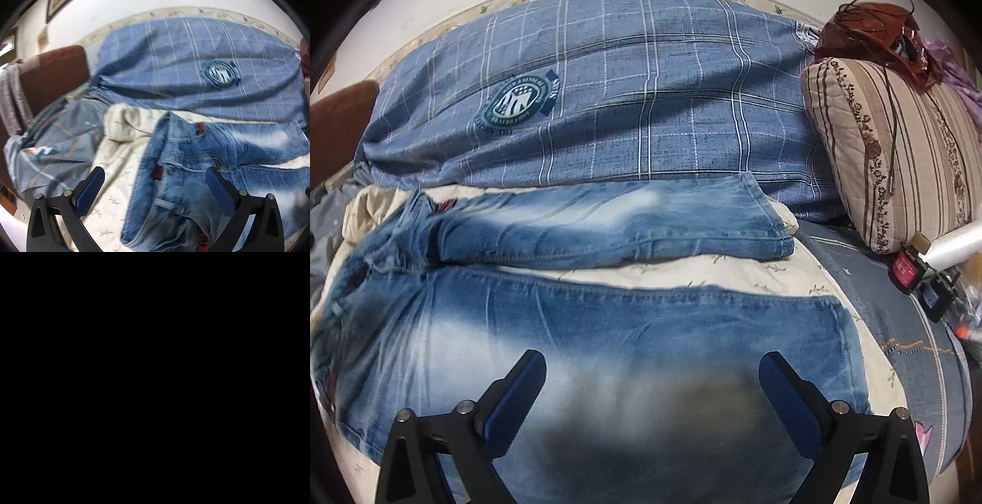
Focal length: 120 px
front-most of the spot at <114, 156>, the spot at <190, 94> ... the spot at <114, 156>
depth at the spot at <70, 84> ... 24.5 inches
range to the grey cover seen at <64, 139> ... 10.7 inches
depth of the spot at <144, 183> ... 8.0 inches
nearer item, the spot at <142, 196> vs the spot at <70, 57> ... the spot at <142, 196>
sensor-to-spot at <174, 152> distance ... 10.7 inches
